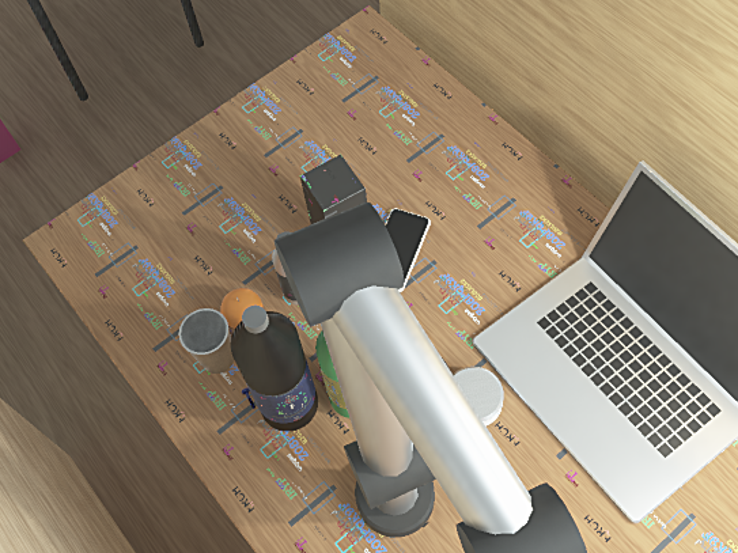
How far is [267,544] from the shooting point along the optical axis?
4.250ft

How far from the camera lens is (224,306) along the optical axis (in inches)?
55.39

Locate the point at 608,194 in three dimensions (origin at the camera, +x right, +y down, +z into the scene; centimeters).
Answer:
(39.9, -13.6, 154.9)

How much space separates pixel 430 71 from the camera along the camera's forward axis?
1.66 metres

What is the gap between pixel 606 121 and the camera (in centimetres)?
141.7

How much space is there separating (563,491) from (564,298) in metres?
0.29

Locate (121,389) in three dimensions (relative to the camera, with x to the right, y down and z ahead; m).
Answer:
(-0.611, 0.278, 2.282)

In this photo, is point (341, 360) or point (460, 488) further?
point (341, 360)

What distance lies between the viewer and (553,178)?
1.54 m

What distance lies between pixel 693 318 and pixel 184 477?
4.253 ft

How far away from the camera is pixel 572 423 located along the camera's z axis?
133.6 centimetres

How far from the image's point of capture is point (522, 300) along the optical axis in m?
1.44

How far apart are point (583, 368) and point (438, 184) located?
1.289 feet

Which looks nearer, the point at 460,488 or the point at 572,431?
the point at 460,488

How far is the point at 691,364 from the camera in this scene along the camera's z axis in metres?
1.36

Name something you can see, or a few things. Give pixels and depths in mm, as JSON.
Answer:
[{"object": "cup", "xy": [207, 337], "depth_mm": 1409}, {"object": "bottle", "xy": [275, 368], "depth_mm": 1157}, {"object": "laptop", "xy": [655, 347], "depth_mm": 1380}]

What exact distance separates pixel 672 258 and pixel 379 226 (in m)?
0.67

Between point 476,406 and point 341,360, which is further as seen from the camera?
point 476,406
